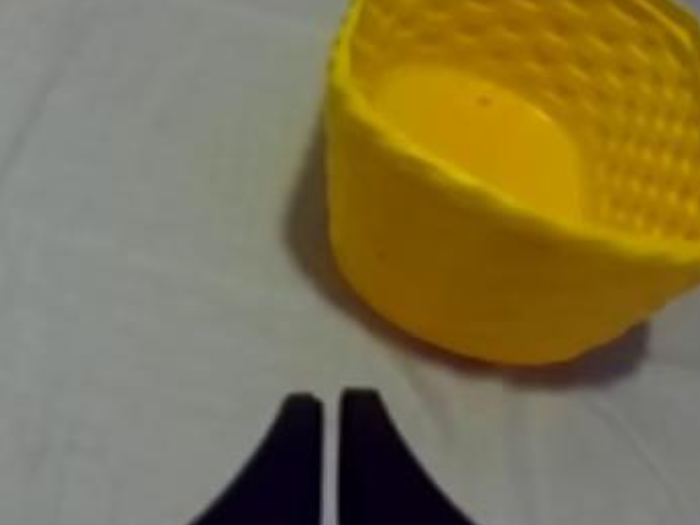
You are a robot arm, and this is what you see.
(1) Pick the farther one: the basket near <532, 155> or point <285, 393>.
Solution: the basket near <532, 155>
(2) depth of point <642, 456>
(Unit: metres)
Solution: around 0.328 m
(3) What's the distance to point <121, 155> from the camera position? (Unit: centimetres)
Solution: around 34.4 cm
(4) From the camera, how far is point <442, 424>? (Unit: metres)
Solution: around 0.310 m
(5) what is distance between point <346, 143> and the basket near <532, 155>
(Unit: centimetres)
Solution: around 18.3 cm
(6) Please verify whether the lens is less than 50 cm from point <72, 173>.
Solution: yes
